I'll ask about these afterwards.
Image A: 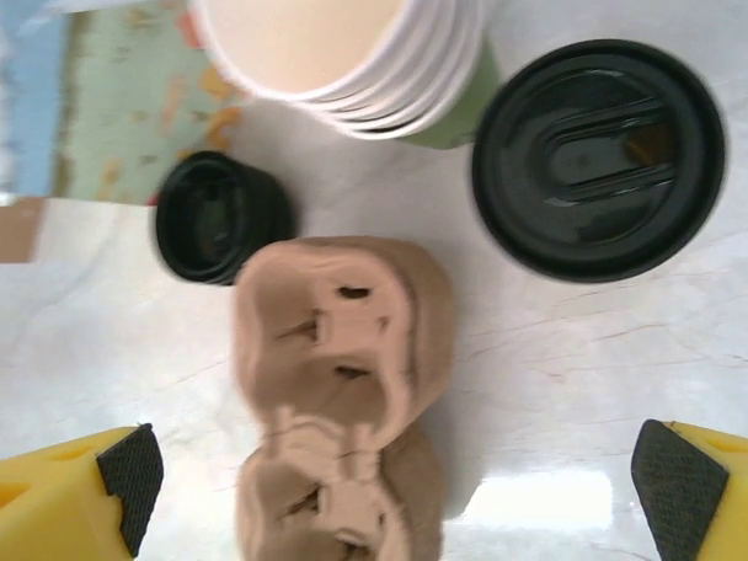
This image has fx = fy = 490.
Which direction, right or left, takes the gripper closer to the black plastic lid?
right
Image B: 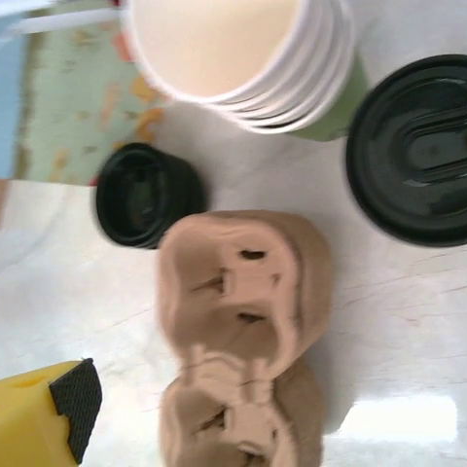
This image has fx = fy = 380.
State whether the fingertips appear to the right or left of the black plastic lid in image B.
left
